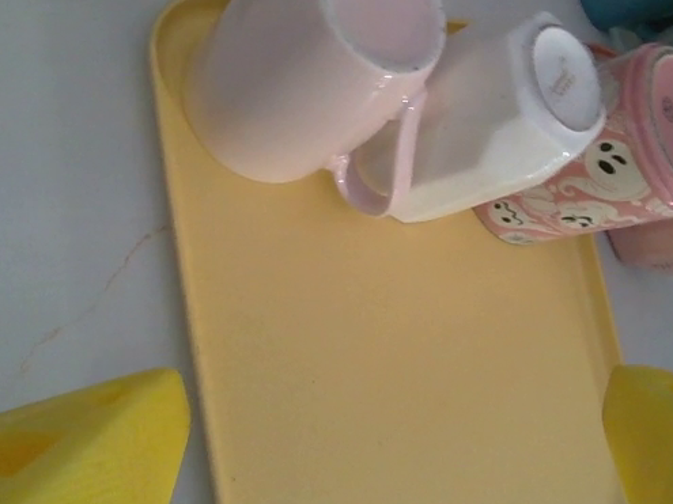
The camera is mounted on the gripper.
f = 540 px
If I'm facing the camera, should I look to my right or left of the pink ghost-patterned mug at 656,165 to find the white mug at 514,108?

Right

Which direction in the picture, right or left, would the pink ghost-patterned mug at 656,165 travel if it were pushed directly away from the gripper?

Right

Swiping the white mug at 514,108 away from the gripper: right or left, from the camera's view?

Right

